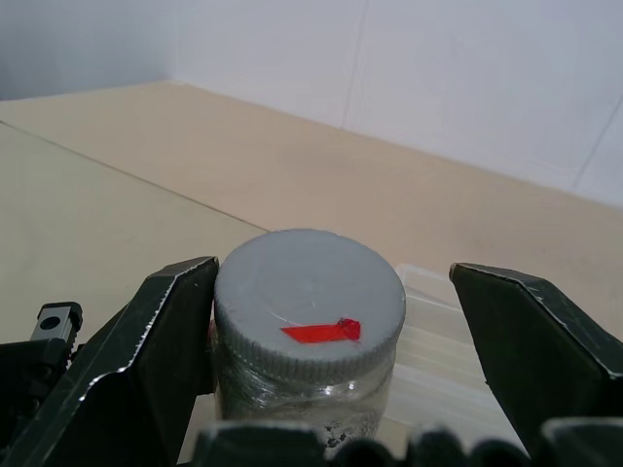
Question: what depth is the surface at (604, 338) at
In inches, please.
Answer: 2.4in

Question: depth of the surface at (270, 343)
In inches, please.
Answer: 2.8in

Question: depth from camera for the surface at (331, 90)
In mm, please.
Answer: 696mm

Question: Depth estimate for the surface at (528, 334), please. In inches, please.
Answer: 2.8in

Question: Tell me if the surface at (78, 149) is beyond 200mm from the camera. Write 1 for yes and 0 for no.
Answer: 1

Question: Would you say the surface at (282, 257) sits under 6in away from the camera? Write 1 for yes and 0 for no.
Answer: 1

